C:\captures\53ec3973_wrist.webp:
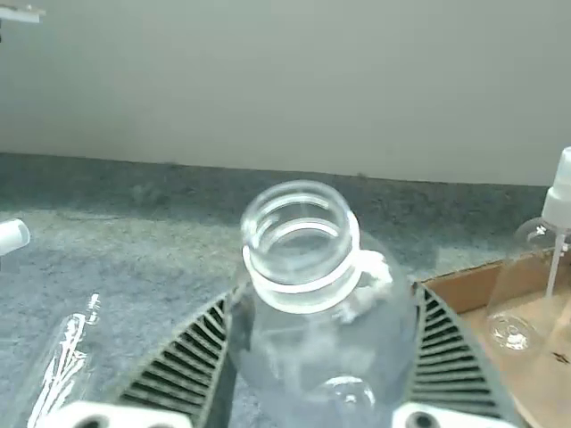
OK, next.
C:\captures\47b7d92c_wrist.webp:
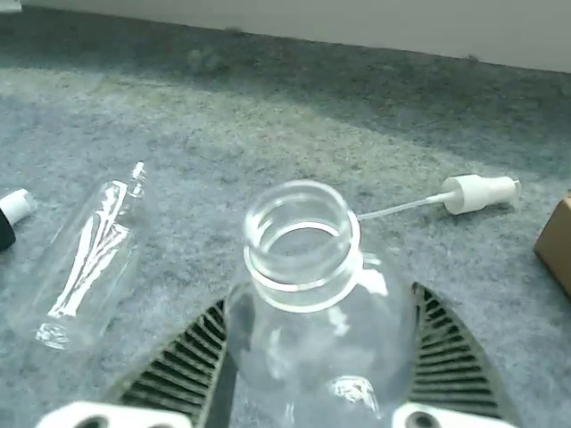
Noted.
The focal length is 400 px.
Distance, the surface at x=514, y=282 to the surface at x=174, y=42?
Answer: 394 millimetres
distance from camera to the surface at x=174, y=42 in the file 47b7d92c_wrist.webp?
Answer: 431 millimetres
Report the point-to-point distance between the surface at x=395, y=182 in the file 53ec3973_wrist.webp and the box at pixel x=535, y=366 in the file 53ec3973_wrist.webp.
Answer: 255 millimetres
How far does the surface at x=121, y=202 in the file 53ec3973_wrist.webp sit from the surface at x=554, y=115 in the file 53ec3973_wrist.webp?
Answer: 477 millimetres
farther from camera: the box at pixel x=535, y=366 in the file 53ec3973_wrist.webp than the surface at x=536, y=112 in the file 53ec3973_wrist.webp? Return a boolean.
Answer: False
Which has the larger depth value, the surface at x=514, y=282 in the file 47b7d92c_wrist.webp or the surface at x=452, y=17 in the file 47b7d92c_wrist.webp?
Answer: The surface at x=452, y=17 in the file 47b7d92c_wrist.webp
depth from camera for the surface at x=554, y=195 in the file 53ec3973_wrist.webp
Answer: 225 millimetres
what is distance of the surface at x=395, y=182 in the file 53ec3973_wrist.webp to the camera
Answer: 481 millimetres
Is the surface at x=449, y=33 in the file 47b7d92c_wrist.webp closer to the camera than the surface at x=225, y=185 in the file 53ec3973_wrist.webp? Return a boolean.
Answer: True
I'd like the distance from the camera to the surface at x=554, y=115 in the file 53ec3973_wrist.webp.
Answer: 419 millimetres
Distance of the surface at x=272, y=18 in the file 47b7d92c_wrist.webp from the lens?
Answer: 427 millimetres
